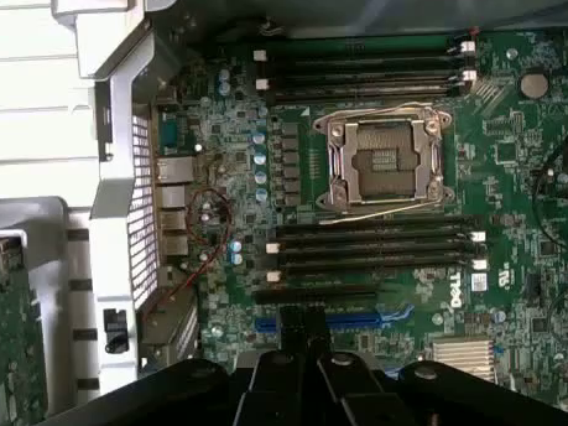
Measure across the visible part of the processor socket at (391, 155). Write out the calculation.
Physical size ≈ 8.2 cm
Edges: (329, 162), (441, 151)
Size in pixels = √((441 - 329)² + (162 - 151)²) = 113 px
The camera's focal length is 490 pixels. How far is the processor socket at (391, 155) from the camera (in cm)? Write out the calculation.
Depth = focal length × physical size / size in pixels = 490 × 8.2 / 113 = 35.6 cm
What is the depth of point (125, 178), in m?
0.22
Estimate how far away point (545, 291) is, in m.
0.36
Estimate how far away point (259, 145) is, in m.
0.36
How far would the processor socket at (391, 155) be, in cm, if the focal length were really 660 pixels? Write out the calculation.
Depth = focal length × physical size / size in pixels = 660 × 8.2 / 113 = 47.9 cm
